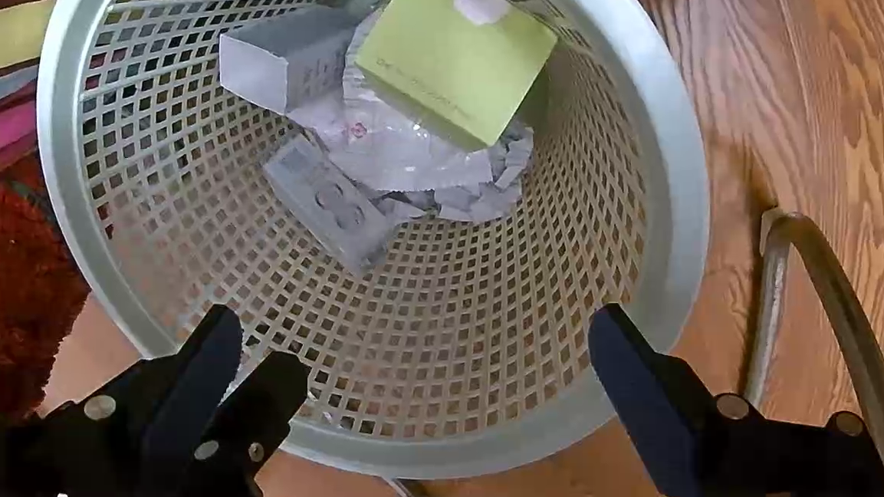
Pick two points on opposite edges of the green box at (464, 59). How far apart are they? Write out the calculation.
Real size ≈ 5.6 cm
Endpoints: (384, 8), (524, 98)
Apparent size = √((524 − 384)² + (98 − 8)²) = 166 px
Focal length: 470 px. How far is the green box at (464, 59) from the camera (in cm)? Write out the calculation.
Depth = focal length × real size ÷ apparent size = 470 × 5.6 ÷ 166 = 15.9 cm
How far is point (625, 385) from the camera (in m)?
0.089
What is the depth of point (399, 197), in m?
0.290
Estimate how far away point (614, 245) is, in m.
0.158
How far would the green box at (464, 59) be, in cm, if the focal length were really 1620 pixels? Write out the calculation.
Depth = focal length × real size ÷ apparent size = 1620 × 5.6 ÷ 166 = 54.7 cm
